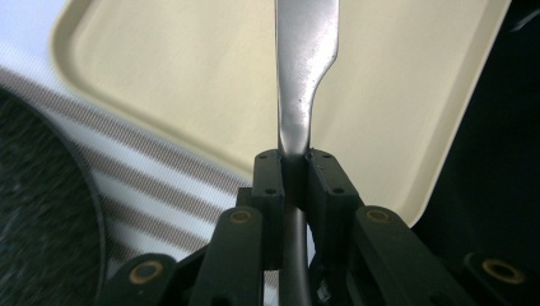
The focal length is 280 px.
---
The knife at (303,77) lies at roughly 3 in from the camera.
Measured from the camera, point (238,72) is 8 in away.
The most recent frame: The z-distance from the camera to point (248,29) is 8 in.
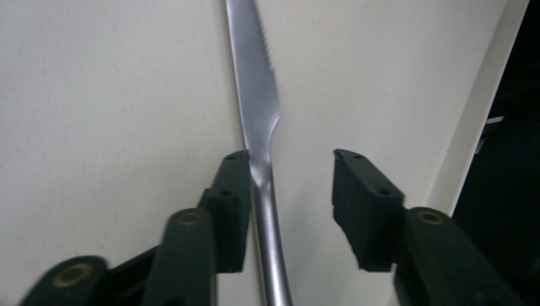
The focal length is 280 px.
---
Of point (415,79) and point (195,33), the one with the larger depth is point (415,79).
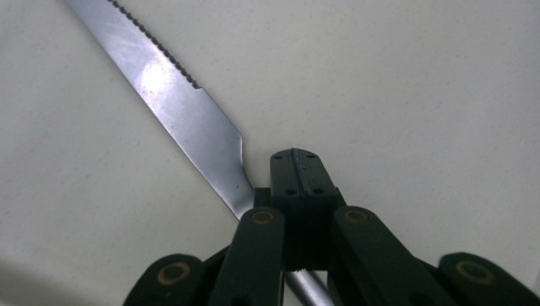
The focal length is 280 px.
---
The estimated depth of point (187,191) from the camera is 5 in.
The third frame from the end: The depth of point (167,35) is 7 in.
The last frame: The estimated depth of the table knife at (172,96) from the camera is 5 in.
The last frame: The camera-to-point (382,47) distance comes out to 5 in.
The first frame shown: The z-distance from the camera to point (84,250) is 7 in.
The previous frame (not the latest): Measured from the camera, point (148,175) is 5 in away.
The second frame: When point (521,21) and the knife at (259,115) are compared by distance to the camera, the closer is the knife at (259,115).
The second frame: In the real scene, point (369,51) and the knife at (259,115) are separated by 3 in, point to point.
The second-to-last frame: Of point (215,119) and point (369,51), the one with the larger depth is point (369,51).
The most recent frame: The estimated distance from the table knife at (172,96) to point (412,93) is 4 in.
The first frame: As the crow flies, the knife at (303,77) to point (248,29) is 5 in.
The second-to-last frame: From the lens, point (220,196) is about 3 in away.
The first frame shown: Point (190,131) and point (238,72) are 2 in apart.
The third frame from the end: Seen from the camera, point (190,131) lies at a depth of 7 in.
